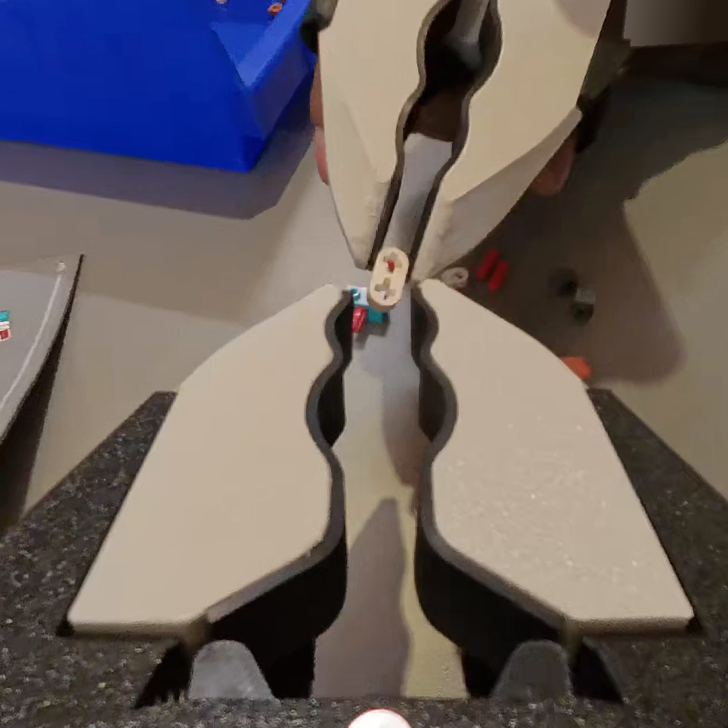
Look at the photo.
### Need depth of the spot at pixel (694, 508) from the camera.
about 0.075m

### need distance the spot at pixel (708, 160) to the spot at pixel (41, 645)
about 0.307m

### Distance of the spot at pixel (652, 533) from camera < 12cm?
yes

